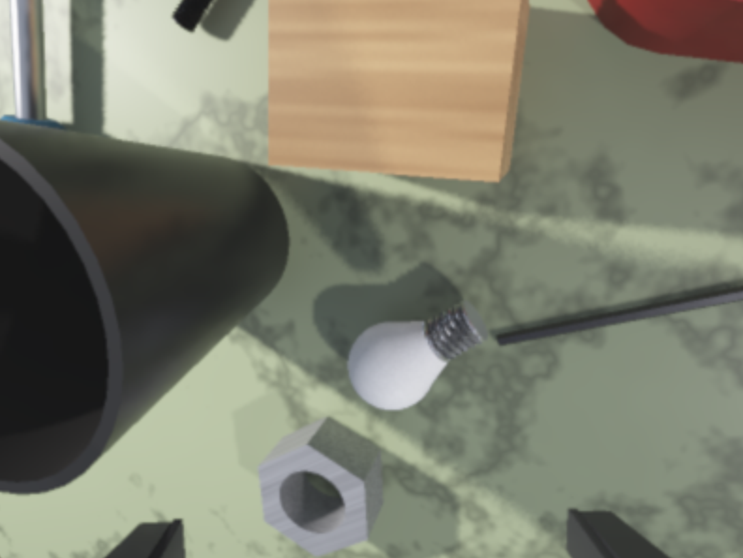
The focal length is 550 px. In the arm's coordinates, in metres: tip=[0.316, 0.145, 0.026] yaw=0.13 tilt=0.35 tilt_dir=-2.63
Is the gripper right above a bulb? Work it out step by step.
Bulb: pixel (411, 356)
Where the gripper would land: (445, 367)
Gap right in the picture ≈ -0.007 m
Gap up in the picture ≈ 0.012 m
Picture right, in the arm's axes = (cos(yaw), sin(yaw)) = (cos(0.13), sin(0.13)) = (0.992, 0.130)
Picture up, in the arm's axes = (-sin(yaw), cos(yaw)) = (-0.130, 0.992)
Move = gap right × picture right + gap up × picture up = -0.007 × (0.992, 0.130) + 0.012 × (-0.130, 0.992) = (-0.009, 0.011) m
Target = tip + move = (0.316, 0.145) + (-0.009, 0.011) = (0.307, 0.156) m
Distance to move = √((-0.009)² + 0.011²) = 0.014 m
Lined up (within 0.02 m)? 0.014 < 0.02, so yes
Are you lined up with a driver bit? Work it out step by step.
Driver bit: pixel (646, 312)
Where the gripper would land: (445, 367)
Gap right in the picture ≈ 0.056 m
Gap up in the picture ≈ 0.024 m
Picture right, in the arm's axes = (cos(yaw), sin(yaw)) = (cos(0.13), sin(0.13)) = (0.992, 0.130)
Picture up, in the arm's axes = (-sin(yaw), cos(yaw)) = (-0.130, 0.992)
Move = gap right × picture right + gap up × picture up = 0.056 × (0.992, 0.130) + 0.024 × (-0.130, 0.992) = (0.052, 0.031) m
Target = tip + move = (0.316, 0.145) + (0.052, 0.031) = (0.368, 0.176) m
Distance to move = √(0.052² + 0.031²) = 0.061 m
Lined up (within 0.02 m)? 0.061 ≥ 0.02, so no
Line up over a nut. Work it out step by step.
Nut: pixel (310, 504)
Where the gripper would land: (445, 367)
Gap right in the picture ≈ -0.047 m
Gap up in the picture ≈ -0.056 m
Picture right, in the arm's axes = (cos(yaw), sin(yaw)) = (cos(0.13), sin(0.13)) = (0.992, 0.130)
Picture up, in the arm's axes = (-sin(yaw), cos(yaw)) = (-0.130, 0.992)
Move = gap right × picture right + gap up × picture up = -0.047 × (0.992, 0.130) + (-0.056) × (-0.130, 0.992) = (-0.039, -0.062) m
Target = tip + move = (0.316, 0.145) + (-0.039, -0.062) = (0.277, 0.083) m
Distance to move = √((-0.039)² + (-0.062)²) = 0.073 m
Lined up before moving (within 0.02 m)? 0.073 ≥ 0.02, so no
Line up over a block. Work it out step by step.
Block: pixel (396, 68)
Where the gripper would land: (445, 367)
Gap right in the picture ≈ -0.007 m
Gap up in the picture ≈ 0.087 m
Picture right, in the arm's axes = (cos(yaw), sin(yaw)) = (cos(0.13), sin(0.13)) = (0.992, 0.130)
Picture up, in the arm's axes = (-sin(yaw), cos(yaw)) = (-0.130, 0.992)
Move = gap right × picture right + gap up × picture up = -0.007 × (0.992, 0.130) + 0.087 × (-0.130, 0.992) = (-0.018, 0.085) m
Target = tip + move = (0.316, 0.145) + (-0.018, 0.085) = (0.298, 0.230) m
Distance to move = √((-0.018)² + 0.085²) = 0.087 m
Lined up before moving (within 0.02 m)? 0.087 ≥ 0.02, so no
